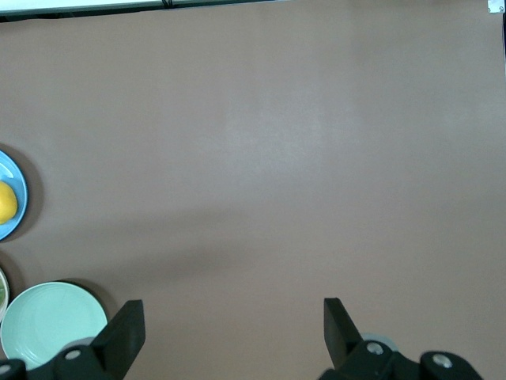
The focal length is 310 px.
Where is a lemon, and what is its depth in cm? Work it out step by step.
Pixel: (8, 198)
Edge pixels: (8, 186), (8, 220)
Apparent size = 220 − 186 = 34 px
Physical size ≈ 6.3 cm
Distance from the camera = focal length × physical size ÷ apparent size = 310 × 6.3 ÷ 34 = 57.4 cm
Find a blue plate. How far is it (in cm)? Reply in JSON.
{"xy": [11, 174], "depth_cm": 57.7}
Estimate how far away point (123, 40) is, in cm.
58.7
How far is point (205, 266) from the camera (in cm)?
63.0
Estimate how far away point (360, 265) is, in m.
0.654
